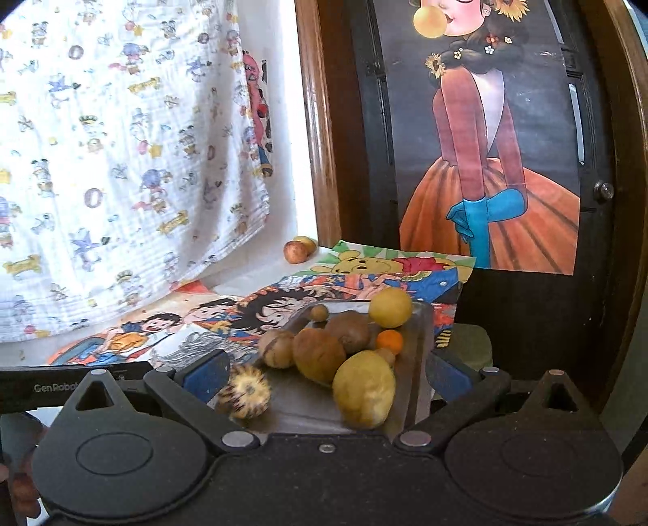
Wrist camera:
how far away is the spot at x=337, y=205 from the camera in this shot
81cm
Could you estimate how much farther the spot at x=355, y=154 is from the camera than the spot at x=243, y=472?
83cm
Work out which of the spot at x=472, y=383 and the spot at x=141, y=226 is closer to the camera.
the spot at x=472, y=383
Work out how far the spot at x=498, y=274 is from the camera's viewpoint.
83cm
